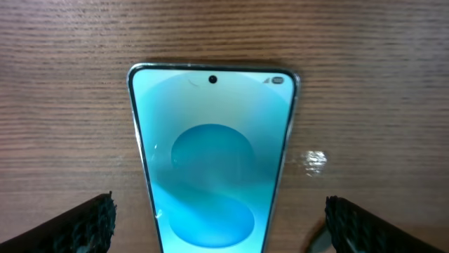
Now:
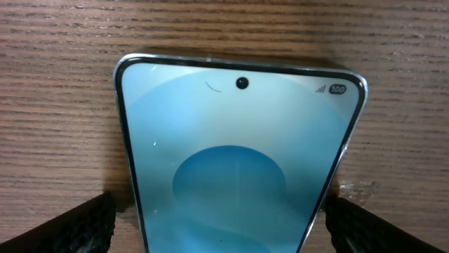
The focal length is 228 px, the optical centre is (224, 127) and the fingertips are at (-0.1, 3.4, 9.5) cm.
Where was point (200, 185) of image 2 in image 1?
[191, 155]
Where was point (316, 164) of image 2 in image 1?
[271, 135]
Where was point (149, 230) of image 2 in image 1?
[156, 199]
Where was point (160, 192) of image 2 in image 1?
[162, 164]
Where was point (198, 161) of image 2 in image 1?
[187, 137]
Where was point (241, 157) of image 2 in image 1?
[217, 132]
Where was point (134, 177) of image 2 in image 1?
[143, 154]
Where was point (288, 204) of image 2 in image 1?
[257, 167]
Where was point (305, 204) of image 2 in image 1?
[270, 166]
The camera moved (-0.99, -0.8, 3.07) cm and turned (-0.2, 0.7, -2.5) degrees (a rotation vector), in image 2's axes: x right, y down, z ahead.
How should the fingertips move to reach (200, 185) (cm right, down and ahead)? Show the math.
Same point in image 1: (191, 155)
Lens distortion: small
Without the rotation = (191, 155) rotated by (0.2, -0.7, 2.5) degrees = (187, 153)
Shift in y = 153 − 185 = -32 px
Pixels from centre = 153 − 127 = 26 px
Depth = (focal length × move down − pixels from centre × move ahead) / shift = (228 × (-0.8) − 26 × 3.07) / (-32) = (-182.4 − 79.82) / (-32) = -262.22 / (-32) = 8.2 cm
Right of the camera = (x − centre x) × depth / focal length = (200 − 224) × 8.2 / 228 = -0.9 cm
Down from the camera = (y − centre y) × depth / focal length = (185 − 127) × 8.2 / 228 = 2.1 cm
From the fingertips = (right, down, depth) − fingertips = (-0.9, 2.1, 8.2) − (-0.1, 3.4, 9.5) = (-0.8, -1.3, -1.3) cm
Between the fingers? maybe
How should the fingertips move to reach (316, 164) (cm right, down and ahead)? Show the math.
Same point in image 1: (271, 135)
Lens distortion: small
Without the rotation = (271, 135) rotated by (0.2, -0.7, 2.5) degrees = (268, 136)
Shift in x = 268 − 316 = -48 px
Pixels from centre = 268 − 224 = 44 px
Depth = (focal length × move right − pixels from centre × move ahead) / shift = (228 × (-0.99) − 44 × 3.07) / (-48) = (-225.72 − 135.08) / (-48) = -360.8 / (-48) = 7.5 cm
Right of the camera = (x − centre x) × depth / focal length = (316 − 224) × 7.5 / 228 = 3.0 cm
Down from the camera = (y − centre y) × depth / focal length = (164 − 127) × 7.5 / 228 = 1.2 cm
From the fingertips = (right, down, depth) − fingertips = (3.0, 1.2, 7.5) − (-0.1, 3.4, 9.5) = (3.1, -2.2, -2.0) cm
Between the fingers? no
